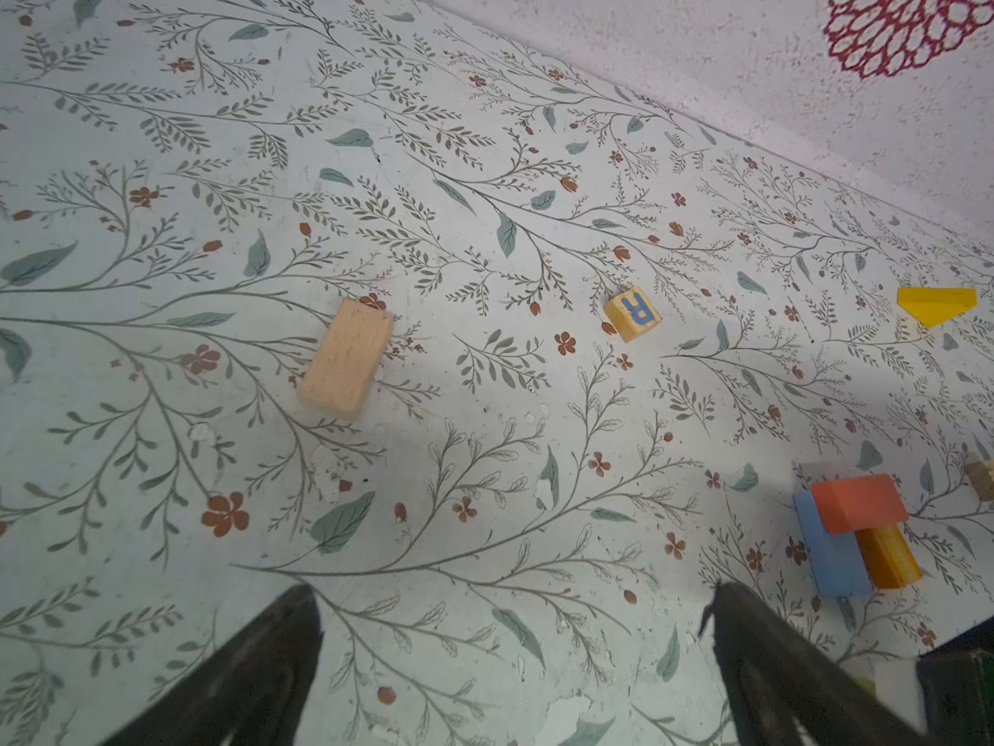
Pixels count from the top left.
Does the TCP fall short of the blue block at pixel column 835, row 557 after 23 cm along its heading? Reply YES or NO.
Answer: NO
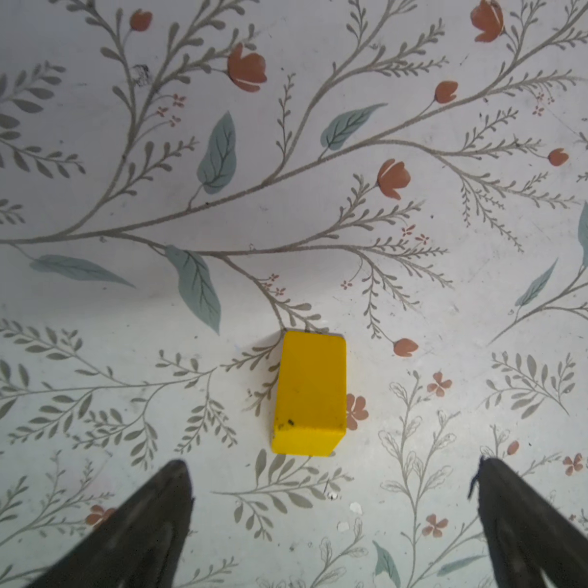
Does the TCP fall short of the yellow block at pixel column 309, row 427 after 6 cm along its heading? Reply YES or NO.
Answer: NO
